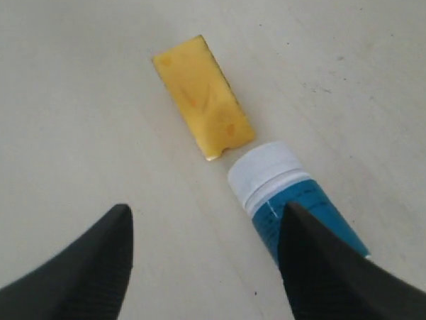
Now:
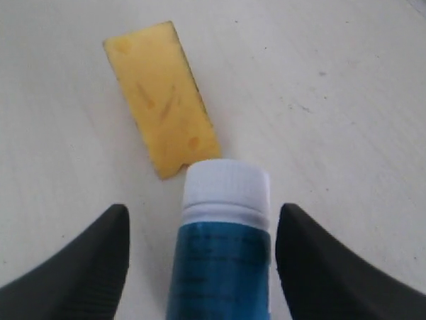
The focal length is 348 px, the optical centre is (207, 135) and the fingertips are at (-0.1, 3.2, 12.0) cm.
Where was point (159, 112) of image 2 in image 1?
[200, 108]
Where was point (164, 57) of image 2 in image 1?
[198, 64]
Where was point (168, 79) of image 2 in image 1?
[204, 80]
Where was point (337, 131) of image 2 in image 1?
[357, 106]
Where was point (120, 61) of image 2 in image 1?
[166, 72]
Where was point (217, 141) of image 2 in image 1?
[251, 126]
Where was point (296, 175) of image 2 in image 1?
[323, 147]
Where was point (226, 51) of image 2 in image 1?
[252, 50]
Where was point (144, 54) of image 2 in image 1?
[183, 64]
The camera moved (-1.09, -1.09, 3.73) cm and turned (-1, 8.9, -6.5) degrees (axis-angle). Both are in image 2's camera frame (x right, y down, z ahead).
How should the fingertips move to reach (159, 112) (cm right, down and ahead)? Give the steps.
Match in image 1: (200, 108)
Lens distortion: small
Without the rotation = (200, 108) rotated by (1, -8.9, 6.5) degrees = (149, 98)
Disparity in y = 98 - 112 = -14 px
Pixels from centre = 98 - 135 = -37 px
Depth = (focal length × move down - pixels from centre × move ahead) / disparity = (348 × (-1.09) - (-37) × 3.73) / (-14) = (-379.32 - (-138.01)) / (-14) = -241.31 / (-14) = 17.2 cm
Right of the camera = (x - centre x) × depth / focal length = (159 - 207) × 17.2 / 348 = -2.4 cm
Down from the camera = (y - centre y) × depth / focal length = (112 - 135) × 17.2 / 348 = -1.1 cm
From the fingertips = (right, down, depth) - fingertips = (-2.4, -1.1, 17.2) - (-0.1, 3.2, 12.0) = (-2.3, -4.3, 5.2) cm
Between the fingers? no
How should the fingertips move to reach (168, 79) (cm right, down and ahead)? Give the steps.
Match in image 1: (204, 80)
Lens distortion: small
Without the rotation = (204, 80) rotated by (1, -8.9, 6.5) degrees = (156, 70)
Disparity in x = 156 - 168 = -12 px
Pixels from centre = 156 - 207 = -51 px
Depth = (focal length × move right - pixels from centre × move ahead) / disparity = (348 × (-1.09) - (-51) × 3.73) / (-12) = (-379.32 - (-190.23)) / (-12) = -189.09 / (-12) = 15.8 cm
Right of the camera = (x - centre x) × depth / focal length = (168 - 207) × 15.8 / 348 = -1.8 cm
Down from the camera = (y - centre y) × depth / focal length = (79 - 135) × 15.8 / 348 = -2.5 cm
From the fingertips = (right, down, depth) - fingertips = (-1.8, -2.5, 15.8) - (-0.1, 3.2, 12.0) = (-1.7, -5.7, 3.8) cm
Between the fingers? no
